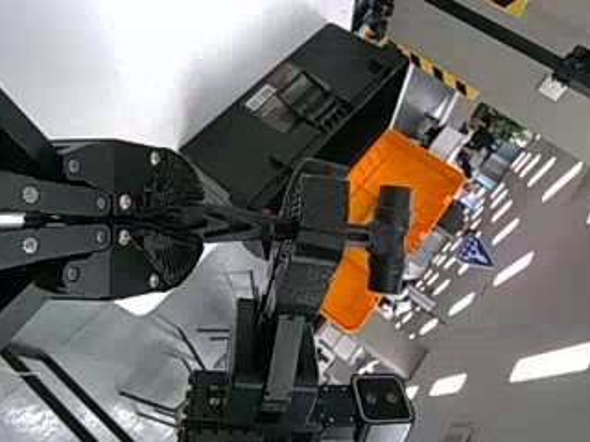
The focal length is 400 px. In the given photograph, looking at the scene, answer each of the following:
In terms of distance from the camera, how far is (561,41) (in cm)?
202.4

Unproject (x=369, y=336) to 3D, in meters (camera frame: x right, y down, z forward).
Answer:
(1.675, 2.568, 8.805)

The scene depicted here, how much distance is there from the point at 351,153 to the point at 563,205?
6.292m

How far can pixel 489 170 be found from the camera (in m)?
10.169

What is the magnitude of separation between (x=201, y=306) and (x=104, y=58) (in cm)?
312.3

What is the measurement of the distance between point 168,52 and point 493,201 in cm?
1119.8

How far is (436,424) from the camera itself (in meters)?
5.121

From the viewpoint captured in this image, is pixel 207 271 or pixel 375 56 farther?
pixel 207 271

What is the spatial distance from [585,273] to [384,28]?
10.855 feet

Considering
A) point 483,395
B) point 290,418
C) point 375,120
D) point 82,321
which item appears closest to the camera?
point 290,418

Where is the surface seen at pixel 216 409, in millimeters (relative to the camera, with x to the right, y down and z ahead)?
(-56, 138, 296)

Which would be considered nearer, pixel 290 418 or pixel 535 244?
pixel 290 418

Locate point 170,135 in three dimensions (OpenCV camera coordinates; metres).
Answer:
(-0.152, -0.106, 0.508)

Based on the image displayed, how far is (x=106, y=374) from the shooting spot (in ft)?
8.812

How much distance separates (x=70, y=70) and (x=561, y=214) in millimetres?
6613

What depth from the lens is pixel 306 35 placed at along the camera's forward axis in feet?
1.999

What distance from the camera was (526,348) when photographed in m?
4.119

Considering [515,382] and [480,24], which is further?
[515,382]

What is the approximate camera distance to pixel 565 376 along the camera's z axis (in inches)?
126.54

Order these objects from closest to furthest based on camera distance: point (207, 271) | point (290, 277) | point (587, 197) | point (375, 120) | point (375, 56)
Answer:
point (290, 277), point (375, 56), point (375, 120), point (207, 271), point (587, 197)

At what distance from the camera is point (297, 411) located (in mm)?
264

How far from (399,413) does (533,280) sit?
5651 mm

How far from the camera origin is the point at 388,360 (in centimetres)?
856.4
